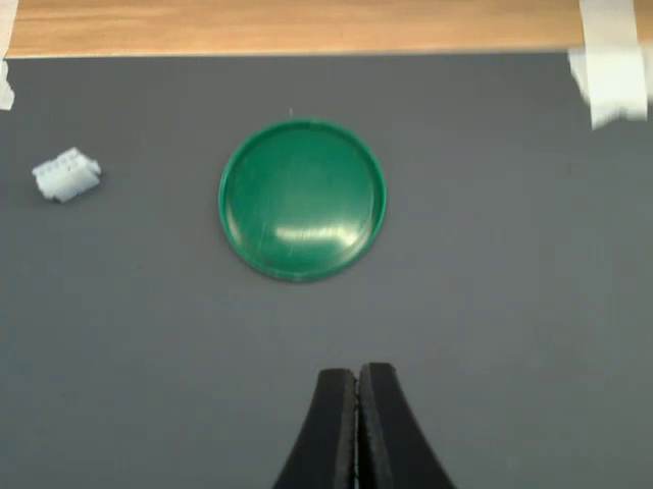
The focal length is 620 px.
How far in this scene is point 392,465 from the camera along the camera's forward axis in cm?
13.1

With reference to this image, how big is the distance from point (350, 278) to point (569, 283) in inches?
4.29

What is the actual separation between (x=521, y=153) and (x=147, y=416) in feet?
0.770

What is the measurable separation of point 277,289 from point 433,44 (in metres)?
0.164

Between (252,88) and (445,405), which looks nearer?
(445,405)

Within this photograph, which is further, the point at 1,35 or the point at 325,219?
the point at 1,35

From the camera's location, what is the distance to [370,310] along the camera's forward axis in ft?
1.031

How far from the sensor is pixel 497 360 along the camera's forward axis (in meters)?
0.303

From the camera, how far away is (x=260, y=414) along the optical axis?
305 mm

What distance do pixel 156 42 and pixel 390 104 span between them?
0.143 metres

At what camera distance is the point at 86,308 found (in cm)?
32.6

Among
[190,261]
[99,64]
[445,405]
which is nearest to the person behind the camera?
[445,405]

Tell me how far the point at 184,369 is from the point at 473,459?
147 mm

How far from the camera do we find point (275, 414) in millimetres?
305

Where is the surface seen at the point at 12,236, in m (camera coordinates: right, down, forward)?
(-0.171, -0.004, 0.340)

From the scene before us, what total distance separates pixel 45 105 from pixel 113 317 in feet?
0.439

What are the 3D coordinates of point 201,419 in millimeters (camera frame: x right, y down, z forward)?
(-62, 86, 307)

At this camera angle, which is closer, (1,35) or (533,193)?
(533,193)

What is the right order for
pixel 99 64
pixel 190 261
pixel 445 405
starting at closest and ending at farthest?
pixel 445 405
pixel 190 261
pixel 99 64

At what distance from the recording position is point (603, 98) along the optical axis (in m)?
0.334

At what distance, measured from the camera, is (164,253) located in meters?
0.331

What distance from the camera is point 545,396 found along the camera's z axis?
0.976ft

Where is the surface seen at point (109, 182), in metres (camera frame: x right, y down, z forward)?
(-0.120, -0.034, 0.344)
